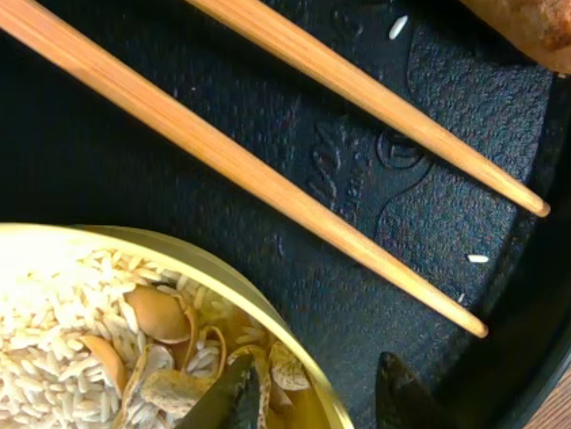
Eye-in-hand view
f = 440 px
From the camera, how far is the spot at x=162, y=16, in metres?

0.108

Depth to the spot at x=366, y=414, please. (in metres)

0.133

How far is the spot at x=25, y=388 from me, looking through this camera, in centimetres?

11.0

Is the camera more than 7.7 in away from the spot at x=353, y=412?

no

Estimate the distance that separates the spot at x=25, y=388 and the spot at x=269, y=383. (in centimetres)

5.8

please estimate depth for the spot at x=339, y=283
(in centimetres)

12.3

